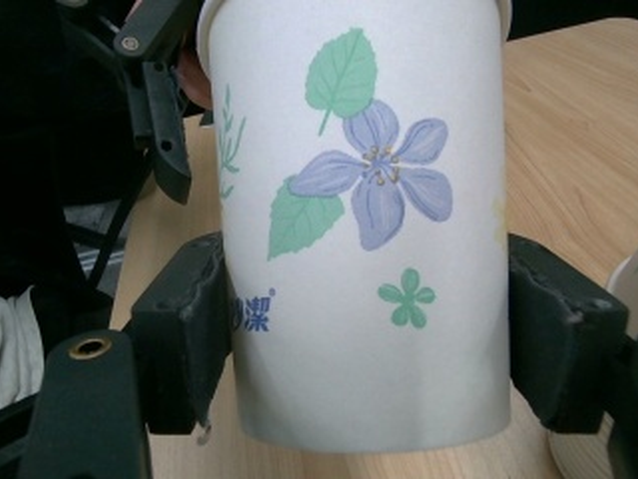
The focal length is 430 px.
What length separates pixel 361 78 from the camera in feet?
0.223

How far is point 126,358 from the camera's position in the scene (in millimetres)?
62

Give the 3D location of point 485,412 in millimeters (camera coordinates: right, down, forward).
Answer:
(29, 30, 74)

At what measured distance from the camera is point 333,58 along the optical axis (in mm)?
68

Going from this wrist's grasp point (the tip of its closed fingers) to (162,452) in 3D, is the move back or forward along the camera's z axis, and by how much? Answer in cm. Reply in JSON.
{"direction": "forward", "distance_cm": 11.6}

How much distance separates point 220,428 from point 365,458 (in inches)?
3.12

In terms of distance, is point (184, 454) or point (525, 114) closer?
point (184, 454)

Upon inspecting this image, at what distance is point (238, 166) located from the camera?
7.7cm

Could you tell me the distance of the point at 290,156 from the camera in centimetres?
7.1

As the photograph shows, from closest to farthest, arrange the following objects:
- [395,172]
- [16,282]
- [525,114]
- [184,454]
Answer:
[395,172] < [184,454] < [16,282] < [525,114]

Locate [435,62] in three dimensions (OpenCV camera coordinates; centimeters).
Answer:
(1.9, -2.8, 6.9)

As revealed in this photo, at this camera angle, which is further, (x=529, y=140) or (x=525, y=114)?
(x=525, y=114)

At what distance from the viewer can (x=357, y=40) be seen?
0.067 meters

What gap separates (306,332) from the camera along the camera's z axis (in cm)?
7.1

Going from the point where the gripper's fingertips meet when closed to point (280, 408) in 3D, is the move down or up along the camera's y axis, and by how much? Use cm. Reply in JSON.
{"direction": "down", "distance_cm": 2.2}

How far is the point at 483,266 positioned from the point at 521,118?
15.08 inches

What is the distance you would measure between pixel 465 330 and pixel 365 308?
1.8 cm

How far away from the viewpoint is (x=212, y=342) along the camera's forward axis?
7.6 centimetres

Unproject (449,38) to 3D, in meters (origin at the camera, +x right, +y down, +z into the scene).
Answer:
(0.021, -0.033, 0.070)

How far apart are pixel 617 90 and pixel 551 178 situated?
15.9 cm

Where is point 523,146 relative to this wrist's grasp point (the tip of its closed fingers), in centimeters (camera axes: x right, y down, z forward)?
(16.6, -8.6, 25.8)

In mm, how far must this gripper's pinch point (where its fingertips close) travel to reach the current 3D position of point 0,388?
256

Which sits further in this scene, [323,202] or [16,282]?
[16,282]

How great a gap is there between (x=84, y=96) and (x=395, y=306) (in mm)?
323

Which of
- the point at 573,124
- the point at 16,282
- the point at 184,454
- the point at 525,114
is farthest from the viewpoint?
the point at 525,114

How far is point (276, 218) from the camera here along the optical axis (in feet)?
0.239
